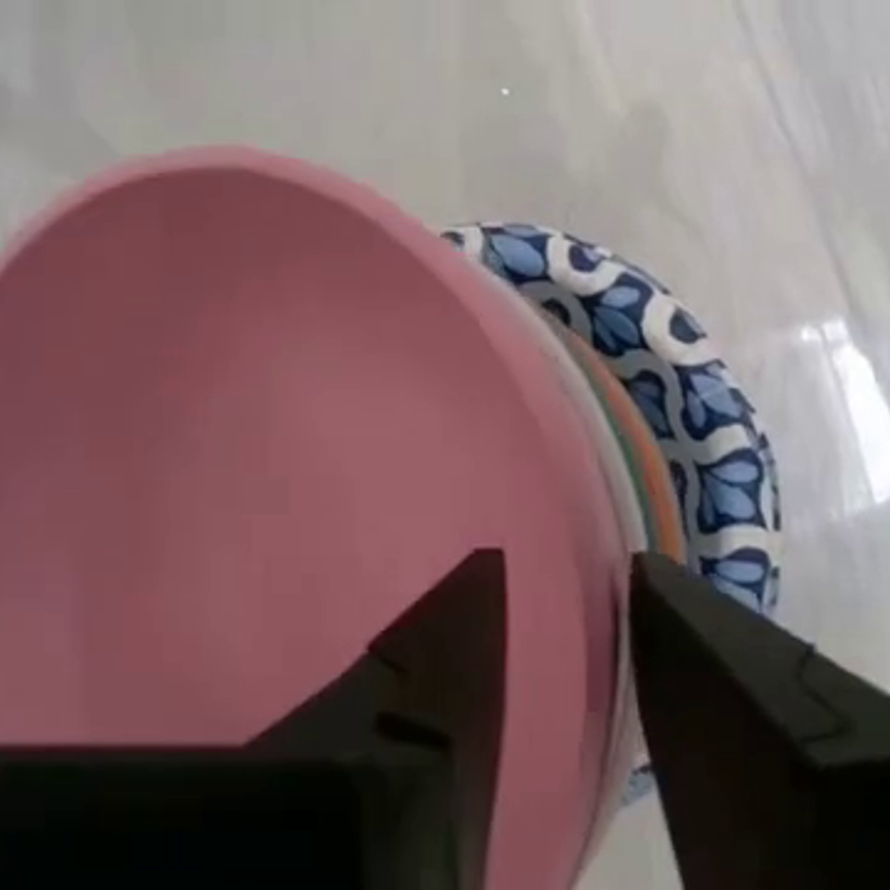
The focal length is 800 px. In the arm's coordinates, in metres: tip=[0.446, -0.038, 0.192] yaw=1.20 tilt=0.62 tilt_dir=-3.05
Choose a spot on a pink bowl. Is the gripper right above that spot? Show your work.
Pink bowl: pixel (245, 411)
Going straight down, the gripper lands at: (566, 586)
Error right in the image ≈ -0.078 m
Error up in the image ≈ 0.038 m
Image right, in the arm's axes = (cos(yaw), sin(yaw)) = (cos(1.20), sin(1.20)) = (0.362, 0.932)
Image up, in the arm's axes = (-sin(yaw), cos(yaw)) = (-0.932, 0.362)
Move = error right × image right + error up × image up = -0.078 × (0.362, 0.932) + 0.038 × (-0.932, 0.362) = (-0.064, -0.059) m
Goal = tip + move = (0.446, -0.038) + (-0.064, -0.059) = (0.382, -0.097) m
Distance to move = √((-0.064)² + (-0.059)²) = 0.087 m
Lined up (within 0.02 m)? 0.087 ≥ 0.02, so no
